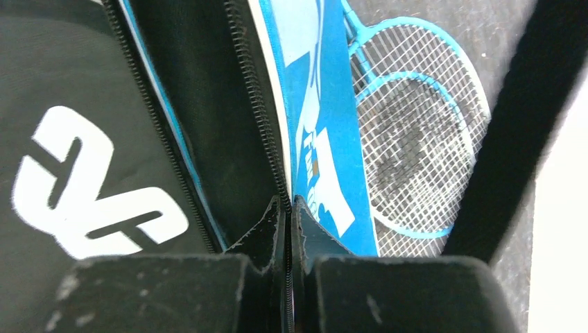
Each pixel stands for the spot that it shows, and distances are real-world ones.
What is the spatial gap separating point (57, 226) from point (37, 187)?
0.026 meters

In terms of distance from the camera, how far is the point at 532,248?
1.511 ft

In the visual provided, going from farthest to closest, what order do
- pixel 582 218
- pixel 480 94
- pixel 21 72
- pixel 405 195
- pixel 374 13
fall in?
pixel 582 218, pixel 480 94, pixel 405 195, pixel 374 13, pixel 21 72

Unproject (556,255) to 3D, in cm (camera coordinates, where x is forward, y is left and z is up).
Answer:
(45.9, -40.8, -13.6)

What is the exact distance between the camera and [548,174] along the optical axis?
1.483 feet

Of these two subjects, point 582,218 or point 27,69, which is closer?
point 27,69

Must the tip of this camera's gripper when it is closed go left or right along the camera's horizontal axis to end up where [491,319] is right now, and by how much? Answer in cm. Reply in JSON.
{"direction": "right", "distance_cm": 2.2}

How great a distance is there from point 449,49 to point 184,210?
1.116 feet

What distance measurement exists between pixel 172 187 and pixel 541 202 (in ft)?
1.731

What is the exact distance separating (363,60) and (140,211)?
242 mm

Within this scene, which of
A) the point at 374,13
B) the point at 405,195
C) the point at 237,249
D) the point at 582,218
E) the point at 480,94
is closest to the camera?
the point at 237,249

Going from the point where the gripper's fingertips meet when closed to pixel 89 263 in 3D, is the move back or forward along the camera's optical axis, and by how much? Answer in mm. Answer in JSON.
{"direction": "back", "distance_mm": 115}

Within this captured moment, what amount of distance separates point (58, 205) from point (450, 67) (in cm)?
39.9

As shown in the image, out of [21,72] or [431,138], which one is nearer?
[21,72]

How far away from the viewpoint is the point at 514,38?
1.285ft

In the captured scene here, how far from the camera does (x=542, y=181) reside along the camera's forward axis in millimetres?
453

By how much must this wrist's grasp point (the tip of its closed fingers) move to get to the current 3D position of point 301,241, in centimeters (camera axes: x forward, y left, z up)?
(-6.2, -0.4, -0.5)

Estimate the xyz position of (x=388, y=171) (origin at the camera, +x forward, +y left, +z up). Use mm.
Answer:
(330, -106, -5)

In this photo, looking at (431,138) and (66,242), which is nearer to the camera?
(66,242)

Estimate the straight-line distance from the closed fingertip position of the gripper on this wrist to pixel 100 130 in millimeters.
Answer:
137

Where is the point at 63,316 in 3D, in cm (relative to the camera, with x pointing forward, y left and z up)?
(3.0, 2.3, -1.5)

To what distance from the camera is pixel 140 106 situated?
8.01 inches

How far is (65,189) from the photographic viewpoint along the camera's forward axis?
0.612ft

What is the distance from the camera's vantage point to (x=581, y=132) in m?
0.415

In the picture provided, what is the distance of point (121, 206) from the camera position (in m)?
0.202

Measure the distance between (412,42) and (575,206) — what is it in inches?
13.90

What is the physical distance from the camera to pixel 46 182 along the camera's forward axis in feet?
0.597
